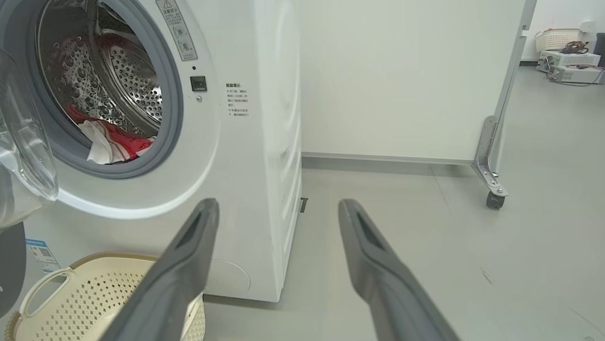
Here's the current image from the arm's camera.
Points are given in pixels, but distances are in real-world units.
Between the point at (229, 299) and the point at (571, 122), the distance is 151.6 cm.
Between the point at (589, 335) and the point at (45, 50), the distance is 100.0 cm.
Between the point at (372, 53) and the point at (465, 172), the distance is 47.3 cm.
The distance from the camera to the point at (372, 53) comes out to 88.1 cm.
